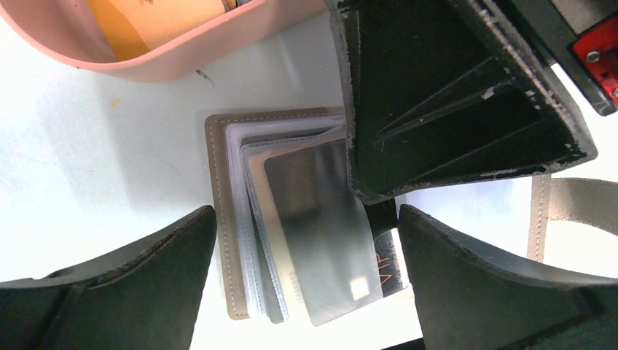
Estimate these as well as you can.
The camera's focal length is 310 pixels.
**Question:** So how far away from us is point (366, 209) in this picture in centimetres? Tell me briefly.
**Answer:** I'd say 14.2 centimetres.

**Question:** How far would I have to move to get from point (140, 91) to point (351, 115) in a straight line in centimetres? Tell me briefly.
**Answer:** About 10.9 centimetres.

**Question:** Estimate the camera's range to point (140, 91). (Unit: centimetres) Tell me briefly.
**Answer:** Estimated at 14.9 centimetres.

